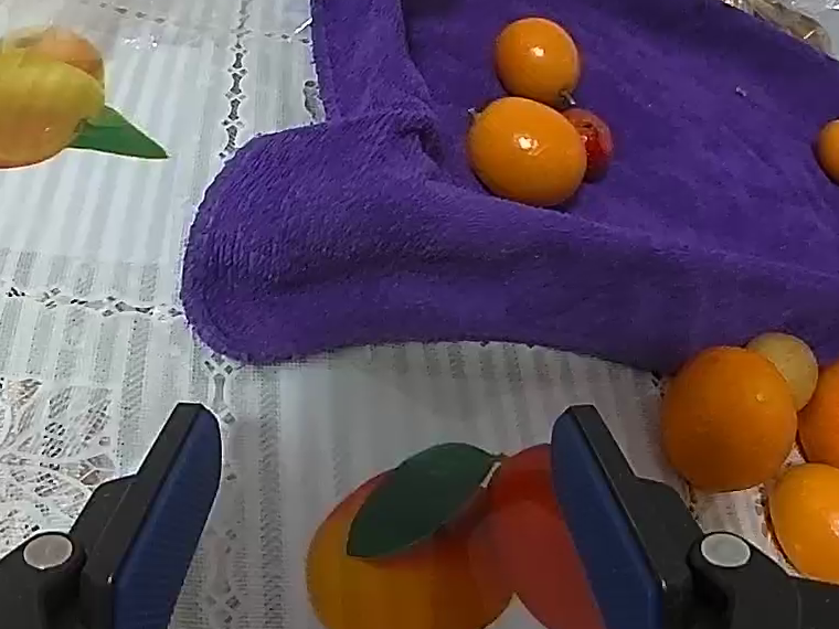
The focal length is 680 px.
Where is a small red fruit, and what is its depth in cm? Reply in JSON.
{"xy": [596, 132], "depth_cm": 21.4}
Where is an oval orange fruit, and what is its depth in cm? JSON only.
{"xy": [725, 406], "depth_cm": 14.8}
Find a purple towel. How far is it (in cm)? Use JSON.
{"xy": [357, 227], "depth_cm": 14.4}
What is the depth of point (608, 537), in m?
0.084
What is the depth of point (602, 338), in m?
0.176
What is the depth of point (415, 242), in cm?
14.8
